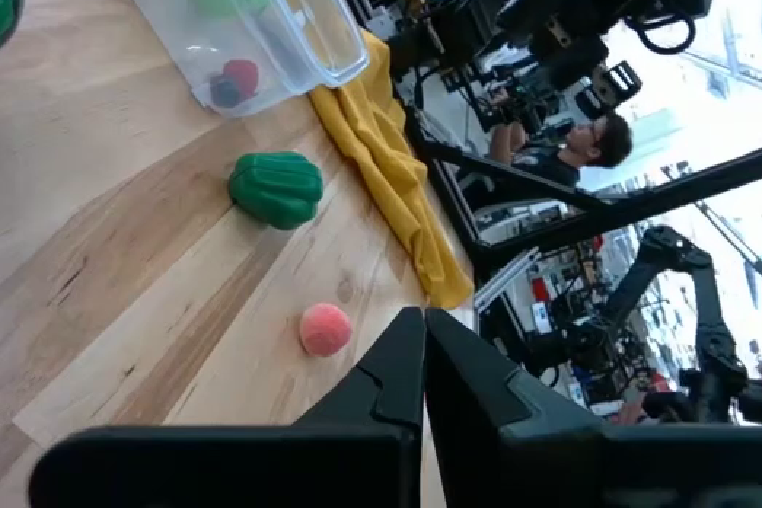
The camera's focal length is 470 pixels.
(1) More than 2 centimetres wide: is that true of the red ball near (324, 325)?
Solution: Yep
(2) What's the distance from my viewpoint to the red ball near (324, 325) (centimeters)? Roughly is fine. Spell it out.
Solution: Thirty centimetres
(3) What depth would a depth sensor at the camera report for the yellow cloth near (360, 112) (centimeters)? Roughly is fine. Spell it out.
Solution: Fifty centimetres
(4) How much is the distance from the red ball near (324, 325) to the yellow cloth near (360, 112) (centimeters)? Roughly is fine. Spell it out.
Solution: Twenty-eight centimetres
